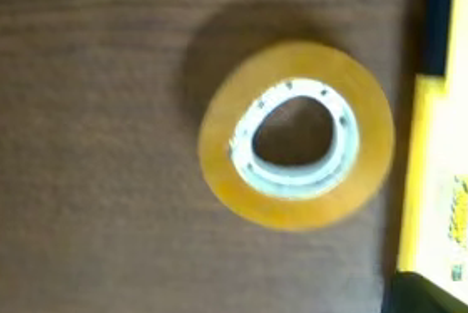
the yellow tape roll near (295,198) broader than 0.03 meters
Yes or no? Yes.
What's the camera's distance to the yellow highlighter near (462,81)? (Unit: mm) About 151 millimeters.
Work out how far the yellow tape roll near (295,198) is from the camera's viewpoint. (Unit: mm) About 162 millimeters.
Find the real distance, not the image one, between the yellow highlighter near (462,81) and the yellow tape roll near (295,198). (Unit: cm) About 5.8 centimeters.
